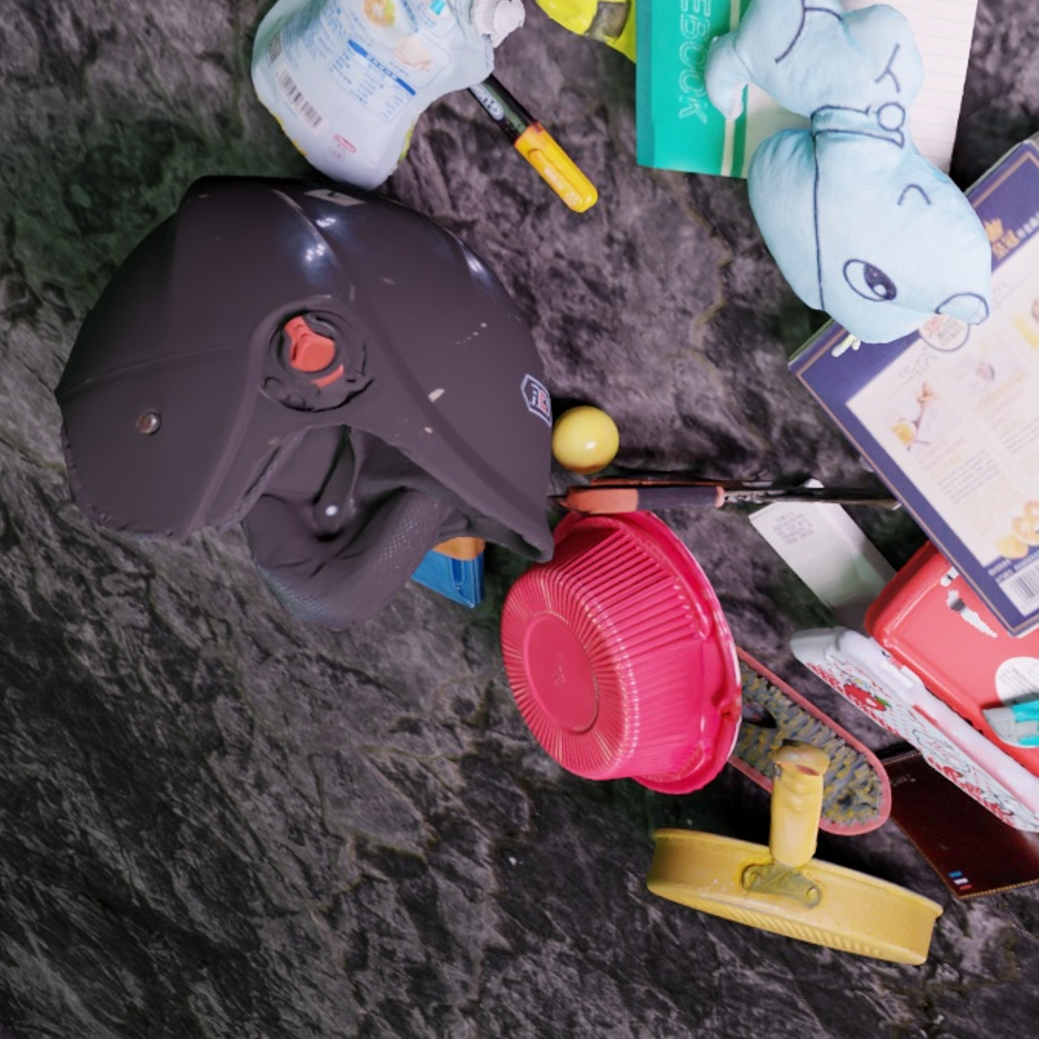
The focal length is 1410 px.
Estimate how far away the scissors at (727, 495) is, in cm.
77.0
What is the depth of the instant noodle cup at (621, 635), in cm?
86.9
